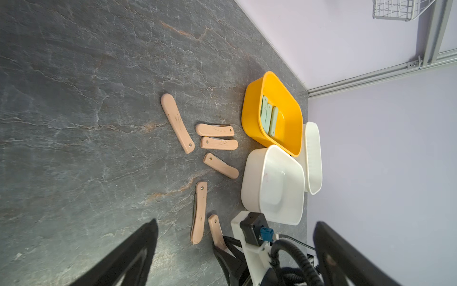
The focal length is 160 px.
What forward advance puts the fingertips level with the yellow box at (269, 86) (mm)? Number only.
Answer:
395
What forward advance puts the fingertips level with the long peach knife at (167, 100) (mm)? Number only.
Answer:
197
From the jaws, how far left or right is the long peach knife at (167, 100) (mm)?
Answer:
102 left
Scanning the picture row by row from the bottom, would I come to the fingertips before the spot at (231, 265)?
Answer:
no
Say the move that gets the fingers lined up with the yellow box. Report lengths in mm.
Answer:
107 right; 13 up
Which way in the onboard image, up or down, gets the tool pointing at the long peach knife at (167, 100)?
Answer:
up
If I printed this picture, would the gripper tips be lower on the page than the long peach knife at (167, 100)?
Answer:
yes
